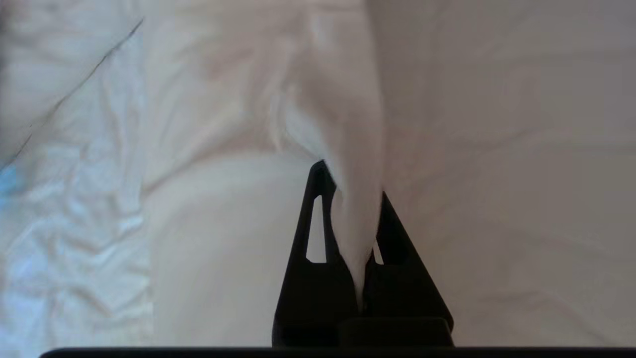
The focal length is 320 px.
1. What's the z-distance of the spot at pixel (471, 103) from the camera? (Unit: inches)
15.4 in
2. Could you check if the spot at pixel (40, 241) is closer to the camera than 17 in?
no
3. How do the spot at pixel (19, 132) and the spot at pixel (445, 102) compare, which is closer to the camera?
the spot at pixel (445, 102)
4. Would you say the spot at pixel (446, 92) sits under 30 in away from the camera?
yes
